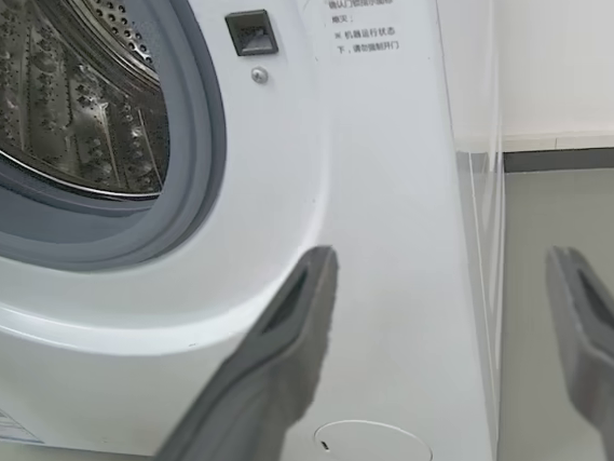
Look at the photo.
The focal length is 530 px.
In this image, pixel <158, 36> is behind pixel <387, 31> by roughly 6.0 centimetres.
